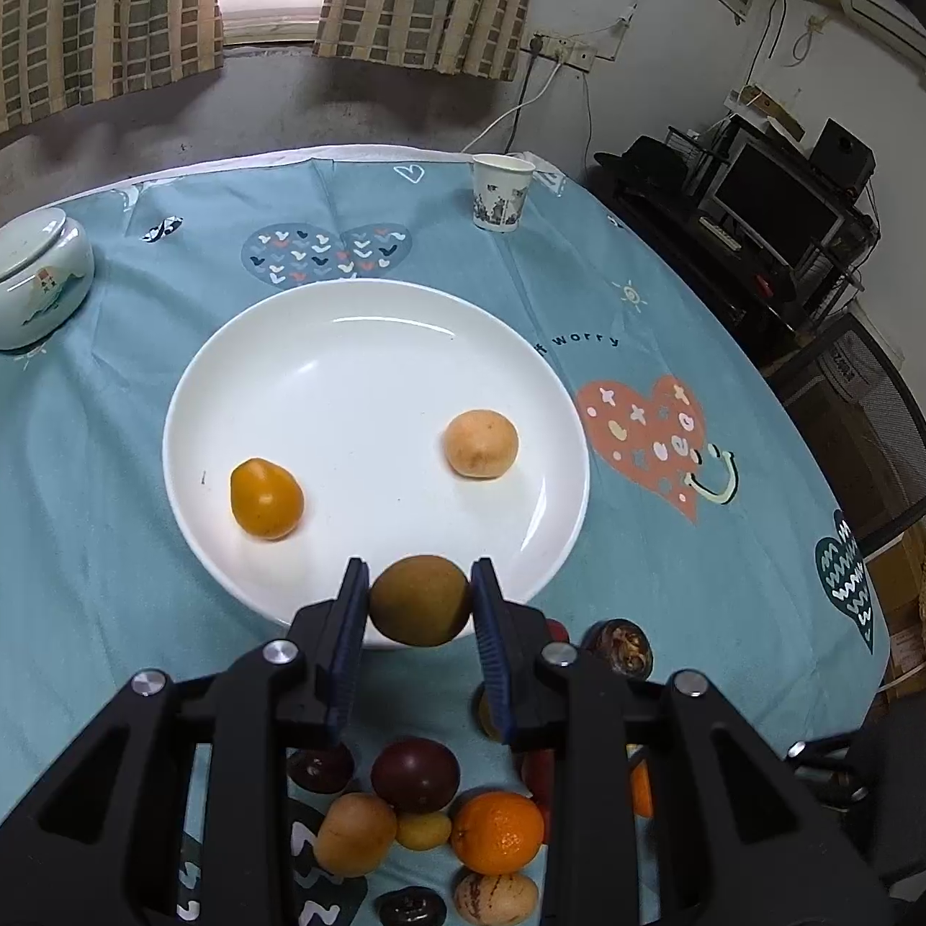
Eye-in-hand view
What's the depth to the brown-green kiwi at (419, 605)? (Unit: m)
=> Around 0.111 meters.
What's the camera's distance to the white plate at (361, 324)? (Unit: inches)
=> Around 12.2 inches.
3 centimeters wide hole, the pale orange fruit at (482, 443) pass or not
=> No.
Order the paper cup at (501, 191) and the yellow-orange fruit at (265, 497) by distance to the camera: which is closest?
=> The yellow-orange fruit.
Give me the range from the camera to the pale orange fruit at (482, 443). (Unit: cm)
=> Around 25.5 centimeters.
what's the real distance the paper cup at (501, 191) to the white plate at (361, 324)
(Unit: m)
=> Around 0.252 meters.
